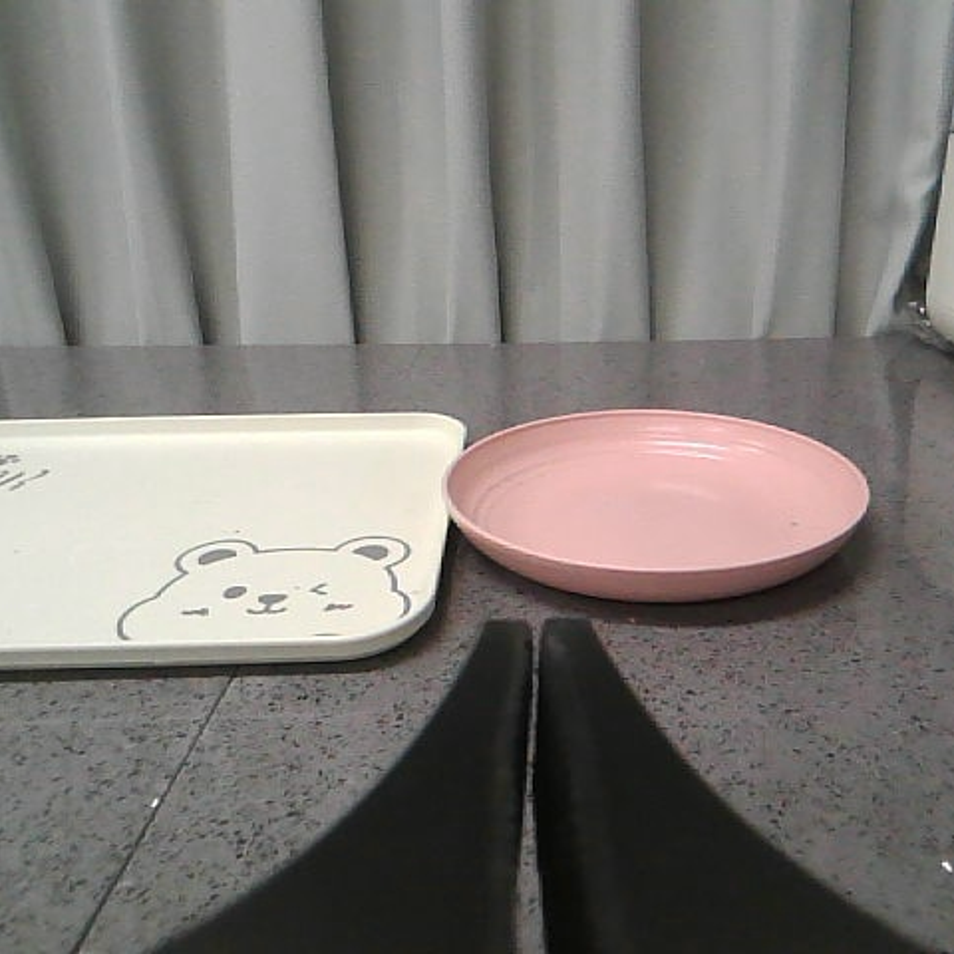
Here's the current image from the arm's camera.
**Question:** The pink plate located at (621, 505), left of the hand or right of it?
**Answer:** right

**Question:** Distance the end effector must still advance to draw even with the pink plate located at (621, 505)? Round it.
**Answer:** 34 centimetres

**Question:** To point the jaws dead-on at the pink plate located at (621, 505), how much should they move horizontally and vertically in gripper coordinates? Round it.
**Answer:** right 5 centimetres; down 13 centimetres

